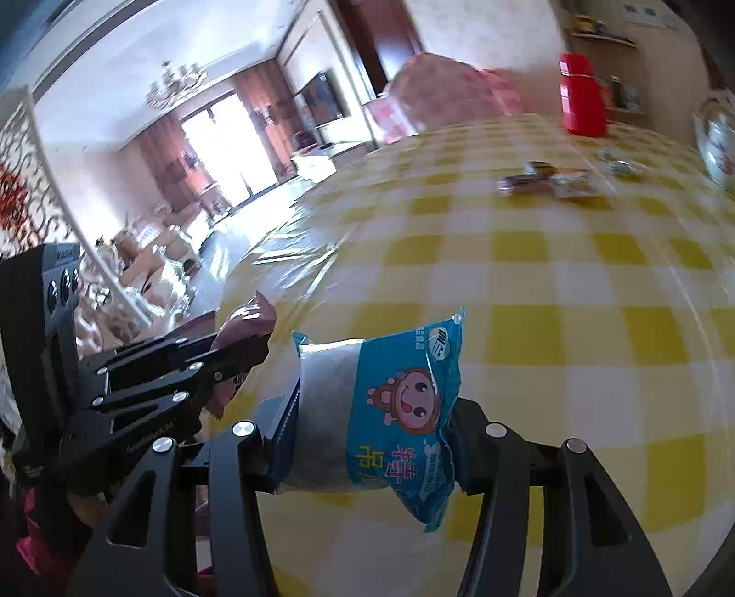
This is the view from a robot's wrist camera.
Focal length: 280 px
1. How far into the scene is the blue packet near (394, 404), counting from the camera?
0.087 metres
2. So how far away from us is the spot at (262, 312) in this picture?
0.163 metres
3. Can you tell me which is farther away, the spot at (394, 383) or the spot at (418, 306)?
the spot at (418, 306)
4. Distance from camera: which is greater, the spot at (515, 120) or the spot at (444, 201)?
the spot at (515, 120)
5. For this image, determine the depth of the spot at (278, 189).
4.543 metres
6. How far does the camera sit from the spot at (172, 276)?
2.125 metres
